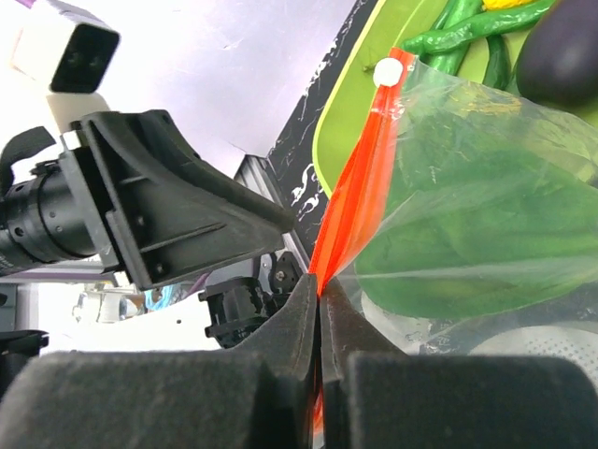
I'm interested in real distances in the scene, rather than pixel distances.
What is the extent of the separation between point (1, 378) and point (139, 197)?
37.8 cm

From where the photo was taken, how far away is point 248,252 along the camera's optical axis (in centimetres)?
23.3

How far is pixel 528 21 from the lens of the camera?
0.34 meters

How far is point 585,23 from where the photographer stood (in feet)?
0.87

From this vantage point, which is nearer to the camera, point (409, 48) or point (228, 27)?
point (409, 48)

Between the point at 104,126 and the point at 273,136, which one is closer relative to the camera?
the point at 104,126

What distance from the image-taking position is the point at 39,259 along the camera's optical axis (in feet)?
0.85

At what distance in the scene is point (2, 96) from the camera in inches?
21.38

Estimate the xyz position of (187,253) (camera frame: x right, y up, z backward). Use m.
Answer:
(-0.063, -0.016, -0.234)

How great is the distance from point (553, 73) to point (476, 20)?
119mm

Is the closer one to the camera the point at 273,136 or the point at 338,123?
the point at 338,123

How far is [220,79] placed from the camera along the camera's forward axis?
628mm

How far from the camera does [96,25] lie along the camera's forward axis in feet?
0.76

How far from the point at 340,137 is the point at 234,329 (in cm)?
26.0

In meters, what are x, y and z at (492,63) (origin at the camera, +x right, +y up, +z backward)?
(0.182, 0.151, -0.368)

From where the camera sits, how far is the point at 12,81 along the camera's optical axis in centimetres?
53.5

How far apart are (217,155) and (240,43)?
0.21 meters

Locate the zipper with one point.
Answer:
(353, 200)
